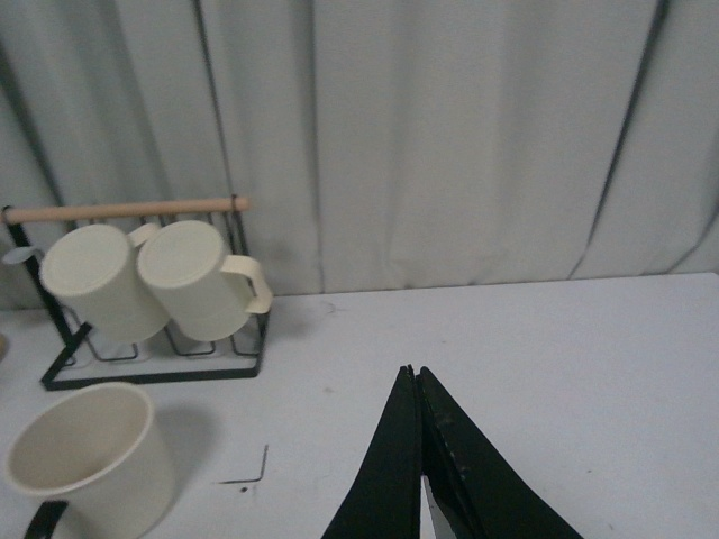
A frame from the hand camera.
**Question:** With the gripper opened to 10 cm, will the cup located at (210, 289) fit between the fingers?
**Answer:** yep

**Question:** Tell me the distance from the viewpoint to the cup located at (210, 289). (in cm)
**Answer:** 38.7

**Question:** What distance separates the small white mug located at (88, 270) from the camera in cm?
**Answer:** 37.7

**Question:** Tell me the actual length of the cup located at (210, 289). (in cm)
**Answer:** 11.8

